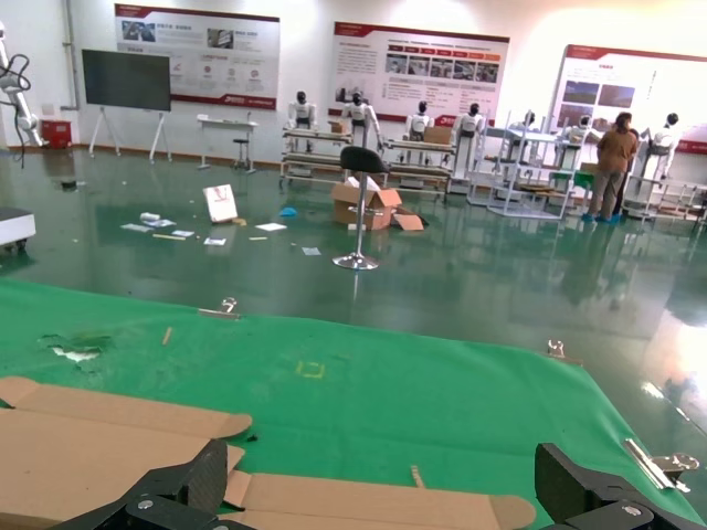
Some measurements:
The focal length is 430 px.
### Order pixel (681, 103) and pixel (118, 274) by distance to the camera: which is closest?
Pixel (118, 274)

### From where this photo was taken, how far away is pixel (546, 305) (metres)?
2.82 meters

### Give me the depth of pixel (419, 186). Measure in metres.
5.71 meters

